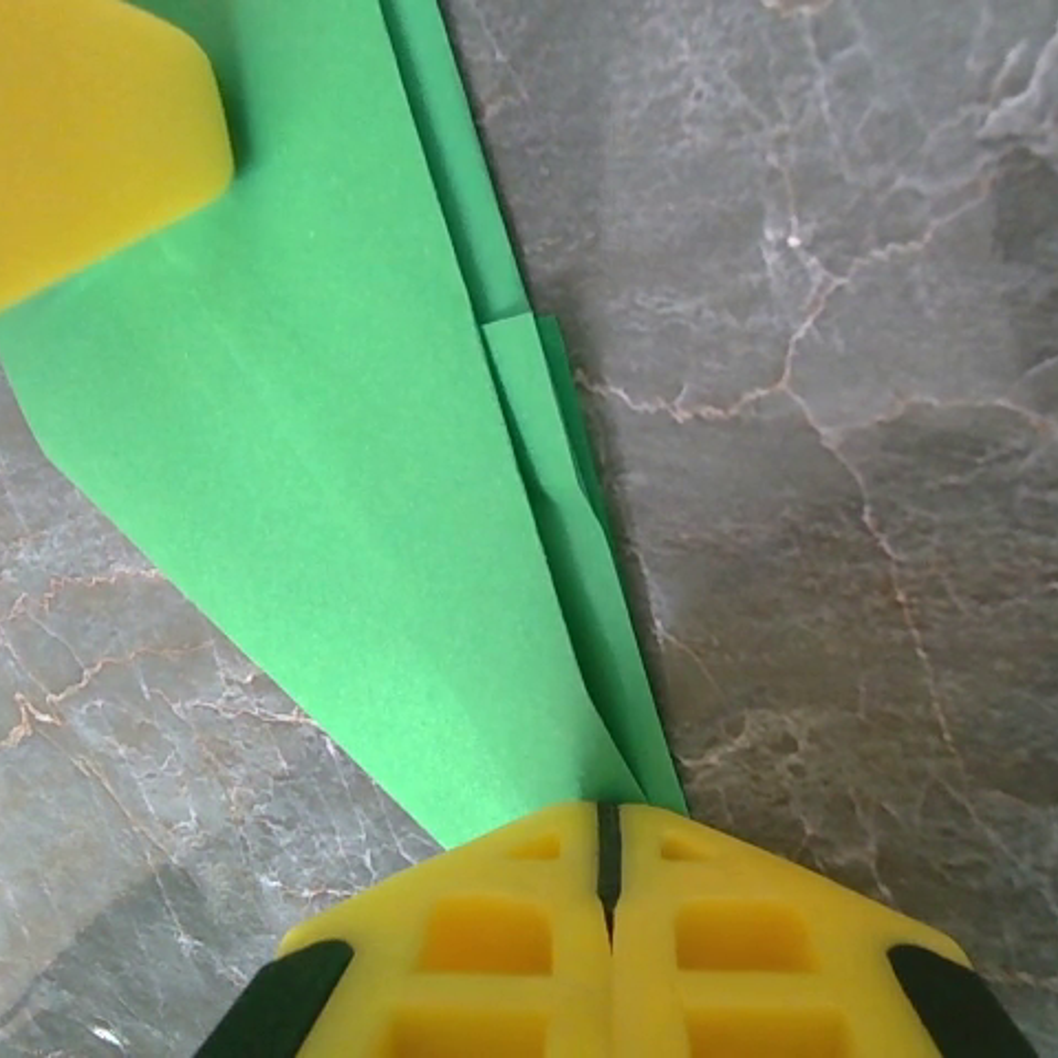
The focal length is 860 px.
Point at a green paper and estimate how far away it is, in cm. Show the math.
Pixel: (571, 530)
Edge pixels: (508, 319), (653, 800)
Size in the image = sqrt((653 - 508)^2 + (800 - 319)^2) = 502 px
True size ≈ 5.0 cm
Depth = focal length * true size / size in the image = 860 * 5.0 / 502 = 8.6 cm
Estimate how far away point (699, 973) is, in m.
0.060
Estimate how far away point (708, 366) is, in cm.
7.2
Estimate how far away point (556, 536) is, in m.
0.082
